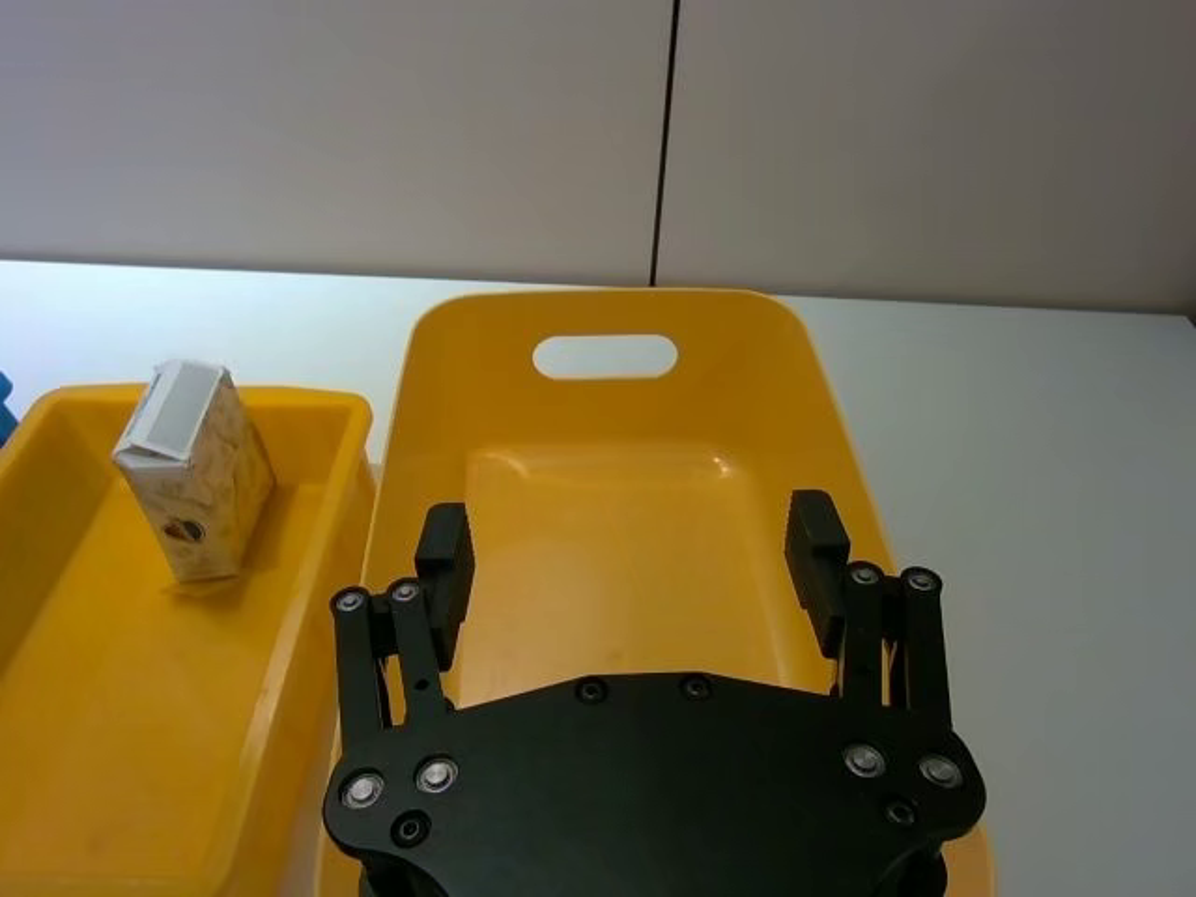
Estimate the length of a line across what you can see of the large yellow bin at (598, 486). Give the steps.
Physical span ≈ 21.2 cm
Opposite edges: (377, 503), (866, 485)
Span in pixels = sqrt((866 - 377)^2 + (503 - 485)^2) = 489 px
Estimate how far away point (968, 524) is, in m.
0.45
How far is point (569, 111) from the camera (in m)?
0.48
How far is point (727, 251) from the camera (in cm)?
56.6
